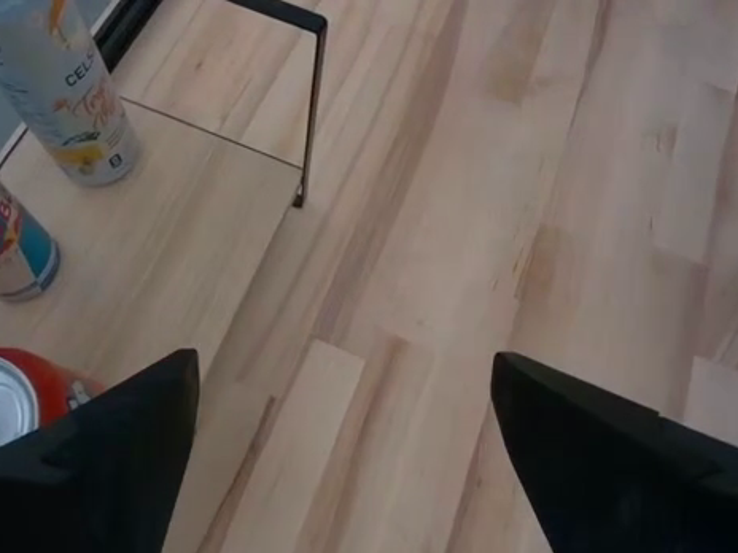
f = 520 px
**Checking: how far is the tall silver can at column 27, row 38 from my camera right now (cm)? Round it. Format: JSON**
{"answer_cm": 23}

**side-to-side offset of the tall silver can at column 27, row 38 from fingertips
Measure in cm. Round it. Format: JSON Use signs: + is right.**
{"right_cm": -14}

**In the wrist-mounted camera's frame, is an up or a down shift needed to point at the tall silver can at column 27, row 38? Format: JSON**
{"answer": "up"}

